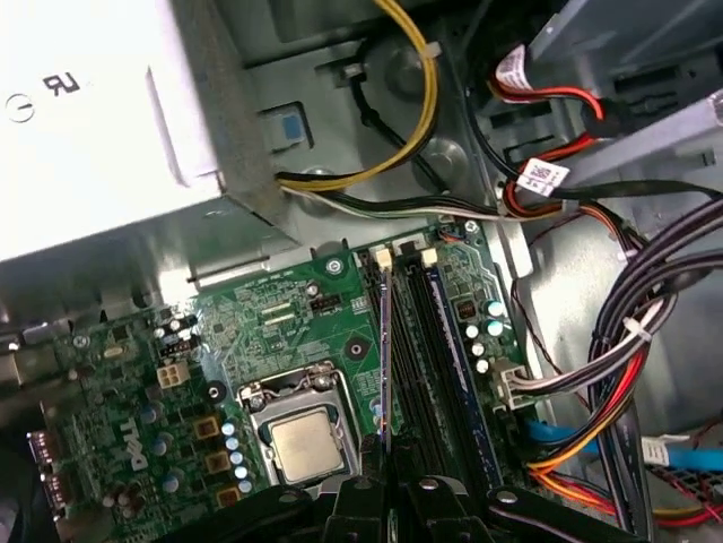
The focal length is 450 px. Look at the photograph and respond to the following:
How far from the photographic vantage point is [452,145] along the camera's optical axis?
24.3 centimetres

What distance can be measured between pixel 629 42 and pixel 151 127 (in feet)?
0.648

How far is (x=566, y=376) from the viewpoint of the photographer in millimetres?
189

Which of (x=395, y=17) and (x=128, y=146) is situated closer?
(x=128, y=146)

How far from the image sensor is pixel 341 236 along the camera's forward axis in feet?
0.787

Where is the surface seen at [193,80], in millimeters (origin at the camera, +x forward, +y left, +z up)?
(87, 32, 38)

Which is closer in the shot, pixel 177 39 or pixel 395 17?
pixel 177 39

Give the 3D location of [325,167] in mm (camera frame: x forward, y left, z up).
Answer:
(240, 18, 59)

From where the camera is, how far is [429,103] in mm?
176

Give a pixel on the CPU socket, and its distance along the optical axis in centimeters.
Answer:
(302, 442), 22.2 centimeters

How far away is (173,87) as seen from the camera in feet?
0.279

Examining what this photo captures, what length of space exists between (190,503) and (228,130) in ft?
0.650

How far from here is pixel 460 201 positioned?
0.731ft

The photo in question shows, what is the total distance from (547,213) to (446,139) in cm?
6.9

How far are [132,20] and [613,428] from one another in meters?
0.211

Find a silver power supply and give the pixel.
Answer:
(102, 126)

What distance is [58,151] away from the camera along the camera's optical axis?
85mm

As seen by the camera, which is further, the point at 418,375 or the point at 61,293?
the point at 418,375

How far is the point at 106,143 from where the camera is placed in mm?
85
